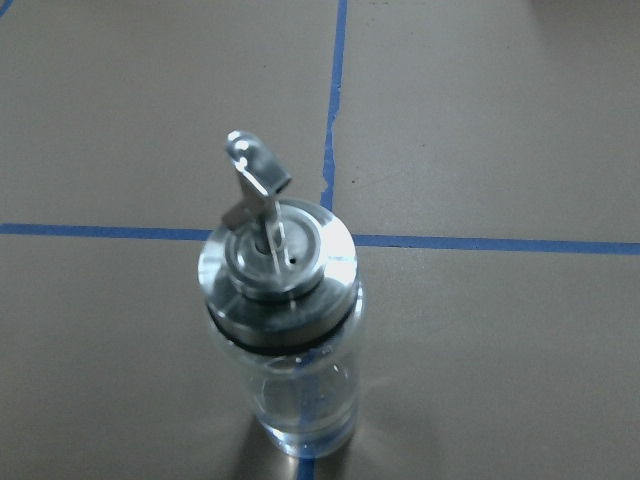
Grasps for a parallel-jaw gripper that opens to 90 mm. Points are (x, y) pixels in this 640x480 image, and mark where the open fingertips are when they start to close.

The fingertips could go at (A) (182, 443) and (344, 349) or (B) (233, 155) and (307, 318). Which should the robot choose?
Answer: B

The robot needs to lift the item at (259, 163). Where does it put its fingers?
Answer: [[187, 273], [350, 226]]

